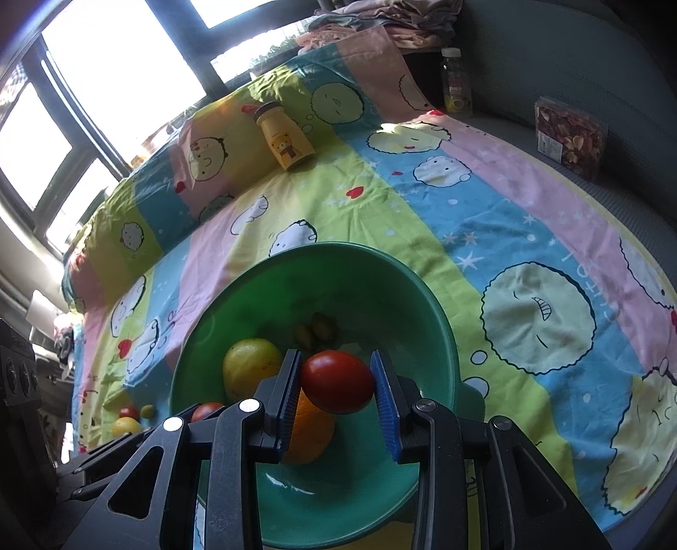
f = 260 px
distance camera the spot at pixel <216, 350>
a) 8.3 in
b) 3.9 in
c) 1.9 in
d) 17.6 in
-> a) 8.3 in
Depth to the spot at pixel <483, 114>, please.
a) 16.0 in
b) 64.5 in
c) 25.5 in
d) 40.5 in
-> a) 16.0 in
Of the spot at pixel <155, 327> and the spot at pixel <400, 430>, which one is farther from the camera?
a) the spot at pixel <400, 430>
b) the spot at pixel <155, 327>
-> b) the spot at pixel <155, 327>
